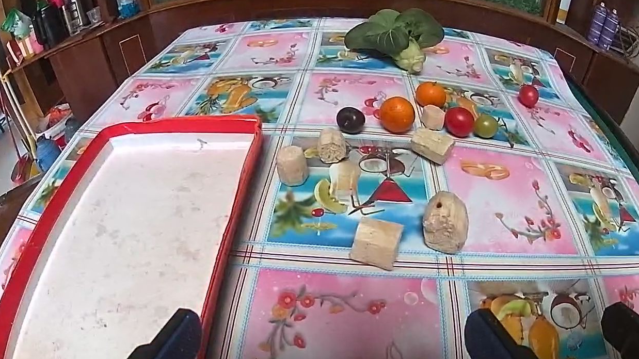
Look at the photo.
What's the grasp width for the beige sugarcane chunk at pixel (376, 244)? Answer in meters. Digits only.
0.028
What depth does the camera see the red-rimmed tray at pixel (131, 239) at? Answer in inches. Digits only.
8.6
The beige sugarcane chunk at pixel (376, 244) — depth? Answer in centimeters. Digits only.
19.6
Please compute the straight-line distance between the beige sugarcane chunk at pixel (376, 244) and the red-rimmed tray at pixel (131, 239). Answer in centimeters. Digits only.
18.9
